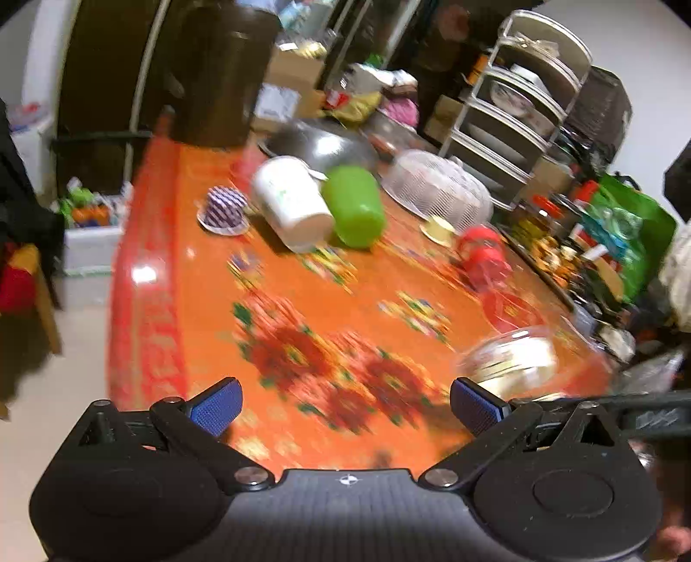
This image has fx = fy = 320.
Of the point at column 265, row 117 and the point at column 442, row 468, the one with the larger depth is the point at column 265, row 117.
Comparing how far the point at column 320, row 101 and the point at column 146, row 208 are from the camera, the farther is the point at column 320, row 101.
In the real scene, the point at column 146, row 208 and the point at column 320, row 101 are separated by 21.6 in, point to point.
